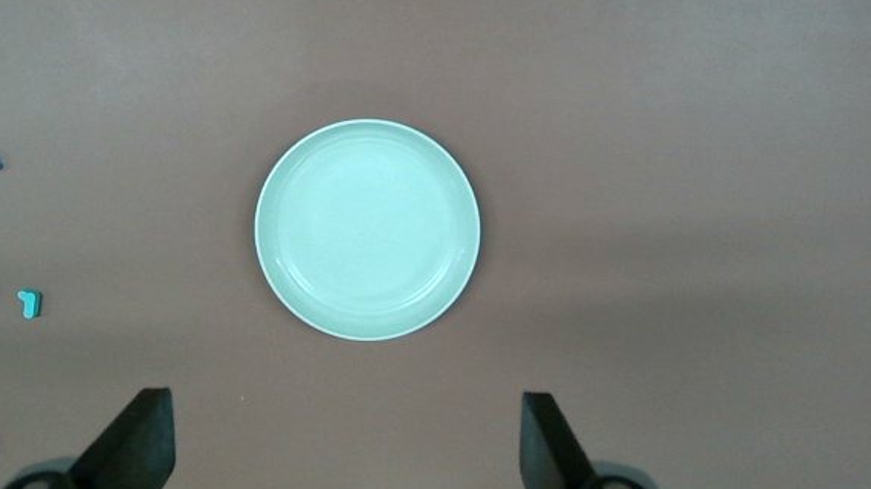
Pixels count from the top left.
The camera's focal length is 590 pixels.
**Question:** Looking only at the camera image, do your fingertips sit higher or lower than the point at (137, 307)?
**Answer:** lower

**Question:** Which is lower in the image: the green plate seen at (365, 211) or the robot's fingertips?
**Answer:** the robot's fingertips

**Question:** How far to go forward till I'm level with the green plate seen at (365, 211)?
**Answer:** 378 millimeters

